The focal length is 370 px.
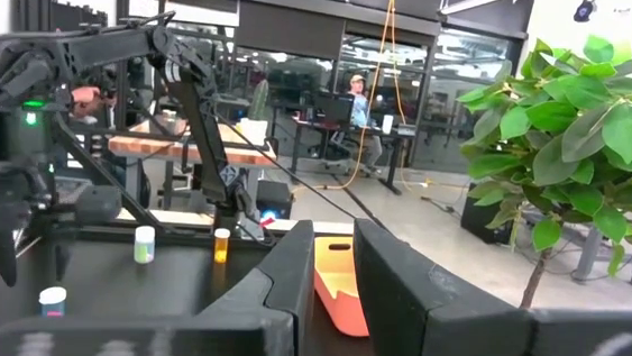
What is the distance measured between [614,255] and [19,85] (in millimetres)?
574

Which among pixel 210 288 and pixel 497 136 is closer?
pixel 497 136

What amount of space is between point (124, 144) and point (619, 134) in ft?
5.599

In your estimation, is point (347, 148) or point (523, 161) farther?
point (347, 148)

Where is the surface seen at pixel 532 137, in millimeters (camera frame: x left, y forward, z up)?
(-164, 279, 31)

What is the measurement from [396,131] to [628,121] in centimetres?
399.6

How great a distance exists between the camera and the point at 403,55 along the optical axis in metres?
4.693

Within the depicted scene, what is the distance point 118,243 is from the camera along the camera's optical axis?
71.3cm

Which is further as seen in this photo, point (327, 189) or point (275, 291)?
point (327, 189)

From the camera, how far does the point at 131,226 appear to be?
75.7cm

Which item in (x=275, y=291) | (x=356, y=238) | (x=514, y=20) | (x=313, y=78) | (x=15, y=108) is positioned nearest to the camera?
(x=275, y=291)

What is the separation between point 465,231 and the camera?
11.317ft

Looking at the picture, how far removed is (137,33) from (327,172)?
3.888 metres

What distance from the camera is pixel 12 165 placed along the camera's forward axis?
374 millimetres

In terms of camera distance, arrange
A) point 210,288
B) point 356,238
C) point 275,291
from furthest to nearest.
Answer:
1. point 210,288
2. point 356,238
3. point 275,291

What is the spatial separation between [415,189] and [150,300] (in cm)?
431.5

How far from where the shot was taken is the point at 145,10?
3639 mm

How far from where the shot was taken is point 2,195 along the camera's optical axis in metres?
0.355

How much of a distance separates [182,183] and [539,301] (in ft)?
8.030

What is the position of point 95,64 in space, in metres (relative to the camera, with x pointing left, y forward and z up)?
(0.275, 0.444, 0.142)

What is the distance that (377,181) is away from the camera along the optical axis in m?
4.842

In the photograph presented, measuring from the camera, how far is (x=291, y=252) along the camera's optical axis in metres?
0.082

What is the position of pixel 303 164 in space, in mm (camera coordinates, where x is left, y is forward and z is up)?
(148, 4339, 161)
